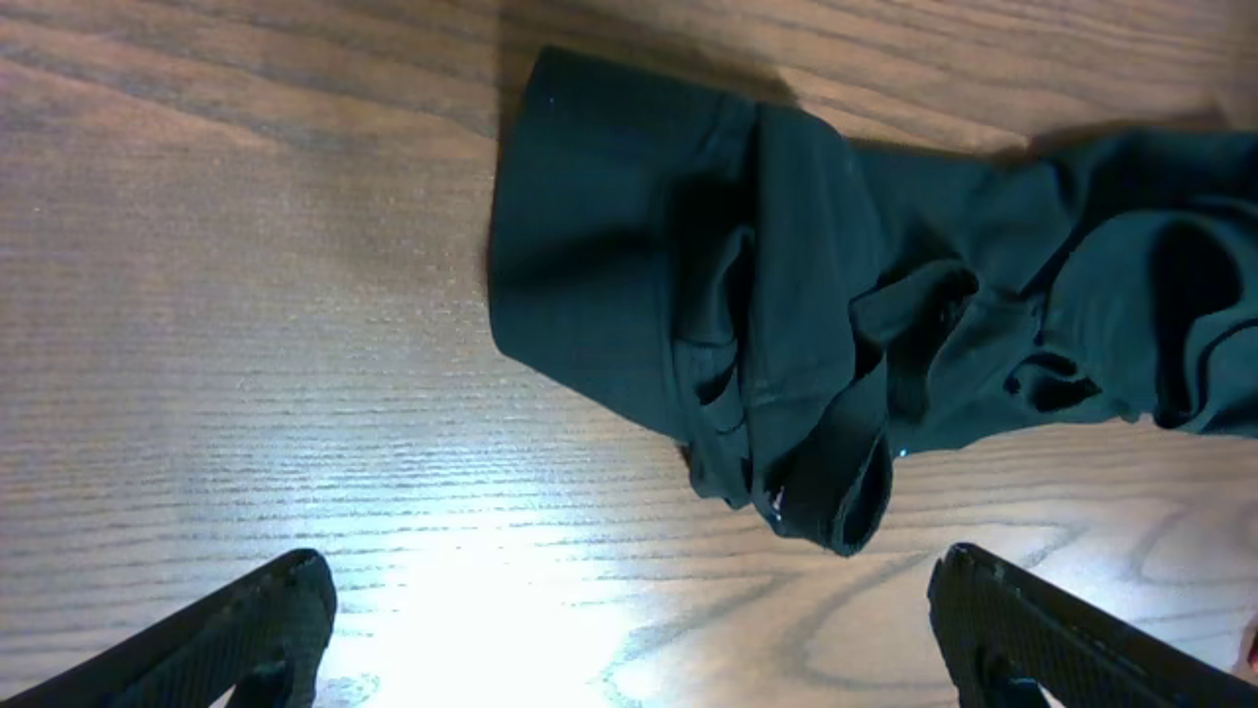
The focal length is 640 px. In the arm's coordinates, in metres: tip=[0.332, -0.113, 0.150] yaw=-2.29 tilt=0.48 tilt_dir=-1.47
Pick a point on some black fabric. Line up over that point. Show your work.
Black fabric: at (832, 303)
Spot straight below the gripper: (490, 398)
Error right in the image: about 0.104 m
Error up in the image: about 0.039 m
Image right, in the arm's axes = (cos(yaw), sin(yaw)) = (cos(-2.29), sin(-2.29)) = (-0.659, -0.752)
Image up, in the arm's axes = (-sin(yaw), cos(yaw)) = (0.752, -0.659)
Move = error right * image right + error up * image up = 0.104 * (-0.659, -0.752) + 0.039 * (0.752, -0.659) = (-0.039, -0.104) m
New position = tip + move = (0.332, -0.113) + (-0.039, -0.104) = (0.293, -0.217) m
Distance to move = sqrt((-0.039)^2 + (-0.104)^2) = 0.111 m
Lined up before moving (within 0.02 m)? 0.111 >= 0.02, so no
